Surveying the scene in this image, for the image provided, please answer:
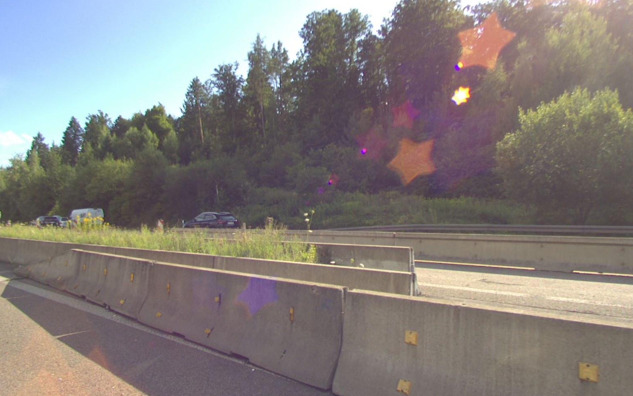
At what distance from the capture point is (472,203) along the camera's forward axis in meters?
30.5

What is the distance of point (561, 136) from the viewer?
21.2 m

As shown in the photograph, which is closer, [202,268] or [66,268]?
[202,268]

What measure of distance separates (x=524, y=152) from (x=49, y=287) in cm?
2105

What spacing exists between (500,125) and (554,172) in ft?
76.0

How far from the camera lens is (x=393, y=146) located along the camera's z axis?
50.5 m

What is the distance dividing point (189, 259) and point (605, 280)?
792cm

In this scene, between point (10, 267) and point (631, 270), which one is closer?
point (631, 270)

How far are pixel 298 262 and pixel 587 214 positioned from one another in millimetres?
21909

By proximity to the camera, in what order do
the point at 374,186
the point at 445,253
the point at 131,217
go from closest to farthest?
the point at 445,253 < the point at 374,186 < the point at 131,217

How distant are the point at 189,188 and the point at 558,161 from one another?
3470 centimetres

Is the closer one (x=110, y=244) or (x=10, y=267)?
(x=110, y=244)

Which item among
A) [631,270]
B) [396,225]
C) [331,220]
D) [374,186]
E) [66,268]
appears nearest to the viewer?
[66,268]

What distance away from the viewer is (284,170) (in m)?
55.0

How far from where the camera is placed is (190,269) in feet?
22.8

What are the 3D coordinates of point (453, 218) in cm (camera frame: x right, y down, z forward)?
(943, 135, 2915)

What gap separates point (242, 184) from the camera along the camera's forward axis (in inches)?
1643

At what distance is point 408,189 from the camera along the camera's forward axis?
145ft

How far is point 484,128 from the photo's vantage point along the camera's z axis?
142 ft

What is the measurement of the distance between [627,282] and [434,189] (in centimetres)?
3080

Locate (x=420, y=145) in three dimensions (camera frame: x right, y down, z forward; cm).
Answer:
(1219, -601, 4966)

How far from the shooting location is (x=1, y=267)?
12.4 metres

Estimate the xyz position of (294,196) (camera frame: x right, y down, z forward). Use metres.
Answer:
(-2.23, -0.08, 41.01)
